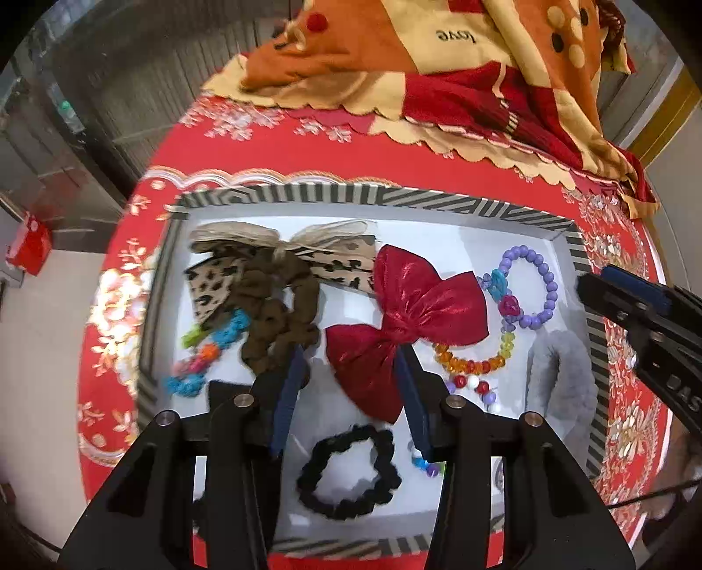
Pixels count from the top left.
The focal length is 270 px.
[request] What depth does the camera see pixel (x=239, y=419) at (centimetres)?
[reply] around 6.8 cm
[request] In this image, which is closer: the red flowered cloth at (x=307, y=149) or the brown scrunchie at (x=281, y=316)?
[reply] the brown scrunchie
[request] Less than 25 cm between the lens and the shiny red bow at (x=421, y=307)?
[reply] yep
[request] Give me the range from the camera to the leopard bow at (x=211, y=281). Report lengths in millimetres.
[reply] around 161 mm
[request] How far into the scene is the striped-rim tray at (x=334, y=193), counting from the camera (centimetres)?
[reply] around 17.2 cm
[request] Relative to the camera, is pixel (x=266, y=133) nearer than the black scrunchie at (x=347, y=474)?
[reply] nope
